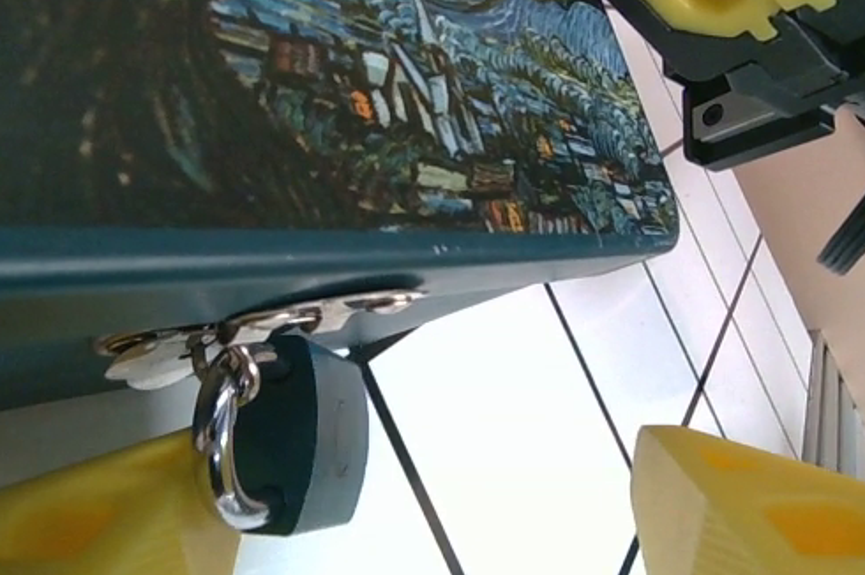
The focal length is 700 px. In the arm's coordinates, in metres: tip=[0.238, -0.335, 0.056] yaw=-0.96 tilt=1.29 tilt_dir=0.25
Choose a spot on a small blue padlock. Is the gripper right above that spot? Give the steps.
Small blue padlock: pixel (288, 455)
Spot straight below the gripper: (374, 473)
Error right in the image ≈ -0.015 m
Error up in the image ≈ 0.000 m
Image right, in the arm's axes = (cos(yaw), sin(yaw)) = (cos(-0.96), sin(-0.96)) = (0.574, -0.819)
Image up, in the arm's axes = (-sin(yaw), cos(yaw)) = (0.819, 0.574)
Move = error right × image right + error up × image up = -0.015 × (0.574, -0.819) + 0.000 × (0.819, 0.574) = (-0.009, 0.012) m
New position = tip + move = (0.238, -0.335) + (-0.009, 0.012) = (0.229, -0.323) m
Length of the move = √((-0.009)² + 0.012²) = 0.015 m
Lined up (within 0.02 m)? 0.015 < 0.02, so yes
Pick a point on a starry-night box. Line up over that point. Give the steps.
Starry-night box: pixel (221, 41)
Spot straight below the gripper: (374, 473)
Error right in the image ≈ -0.058 m
Error up in the image ≈ 0.011 m
Image right, in the arm's axes = (cos(yaw), sin(yaw)) = (cos(-0.96), sin(-0.96)) = (0.574, -0.819)
Image up, in the arm's axes = (-sin(yaw), cos(yaw)) = (0.819, 0.574)
Move = error right × image right + error up × image up = -0.058 × (0.574, -0.819) + 0.011 × (0.819, 0.574) = (-0.024, 0.054) m
New position = tip + move = (0.238, -0.335) + (-0.024, 0.054) = (0.214, -0.281) m
Length of the move = √((-0.024)² + 0.054²) = 0.059 m
Lined up to begin with (within 0.02 m)? 0.059 ≥ 0.02, so no
